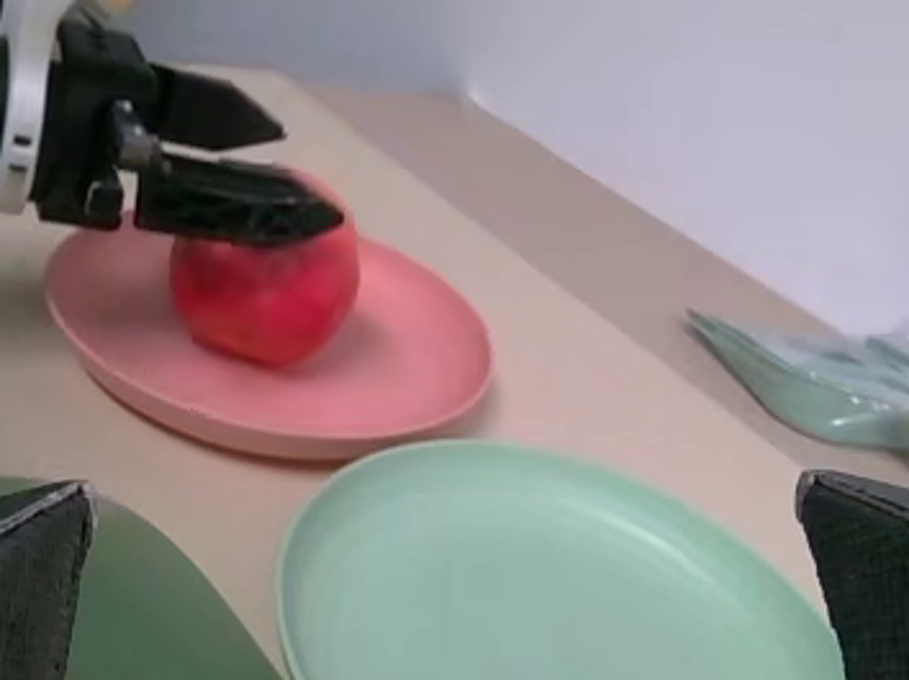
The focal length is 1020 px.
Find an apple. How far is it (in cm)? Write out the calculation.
Pixel: (260, 304)
Opposite edges: (176, 310), (357, 288)
Apparent size = sqrt((357 - 176)^2 + (310 - 288)^2) = 182 px
Real size: about 7.5 cm
Distance from the camera = focal length * real size / apparent size = 1020 * 7.5 / 182 = 42.0 cm
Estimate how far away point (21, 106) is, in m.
0.315
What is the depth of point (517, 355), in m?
0.516
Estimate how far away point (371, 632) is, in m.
0.319
